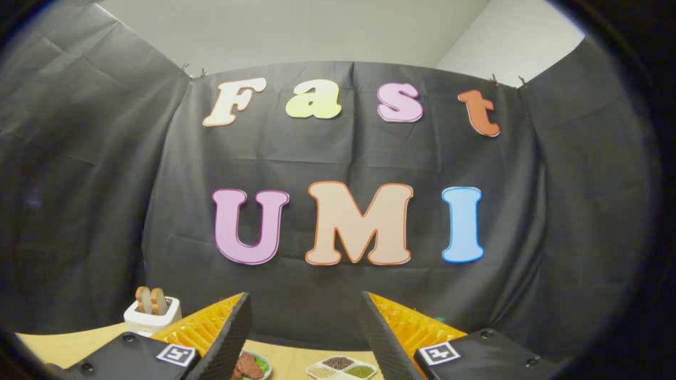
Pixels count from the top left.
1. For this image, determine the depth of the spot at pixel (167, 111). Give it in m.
Estimated at 0.950 m.
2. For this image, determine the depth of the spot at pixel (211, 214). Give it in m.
Estimated at 0.822 m.
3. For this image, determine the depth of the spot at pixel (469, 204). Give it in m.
Estimated at 0.765 m.
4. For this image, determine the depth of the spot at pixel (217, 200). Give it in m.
Estimated at 0.825 m.
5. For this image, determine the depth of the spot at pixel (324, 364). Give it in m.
Estimated at 0.492 m.
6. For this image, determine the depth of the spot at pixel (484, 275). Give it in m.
Estimated at 0.676 m.
